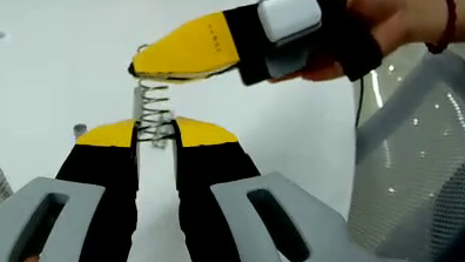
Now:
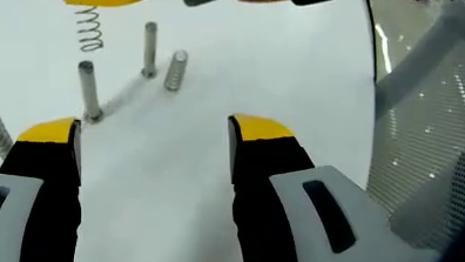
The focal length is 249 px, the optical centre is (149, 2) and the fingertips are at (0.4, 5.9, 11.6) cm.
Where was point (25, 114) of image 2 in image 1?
[23, 168]
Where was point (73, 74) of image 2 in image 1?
[69, 136]
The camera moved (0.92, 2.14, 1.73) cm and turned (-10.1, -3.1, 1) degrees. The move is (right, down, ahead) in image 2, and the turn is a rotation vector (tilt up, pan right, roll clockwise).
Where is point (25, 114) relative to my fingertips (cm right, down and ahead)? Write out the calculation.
Match in image 1: (23, 168)
Lens distortion: too large to triangulate
Estimated depth ≈ 18.6 cm
Right of the camera ≈ -11.1 cm
Down from the camera ≈ 10.0 cm
Offset = (right, down, depth) - fingertips = (-11.1, 10.0, 18.6) - (0.4, 5.9, 11.6) = (-11.5, 4.1, 7.0) cm
Would closing now pinch that exact spot? no
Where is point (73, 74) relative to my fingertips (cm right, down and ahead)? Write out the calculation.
Match in image 1: (69, 136)
Lens distortion: too large to triangulate
Estimated depth ≈ 24.2 cm
Right of the camera ≈ -7.9 cm
Down from the camera ≈ 7.4 cm
Offset = (right, down, depth) - fingertips = (-7.9, 7.4, 24.2) - (0.4, 5.9, 11.6) = (-8.3, 1.5, 12.6) cm
Would closing now pinch that exact spot? no
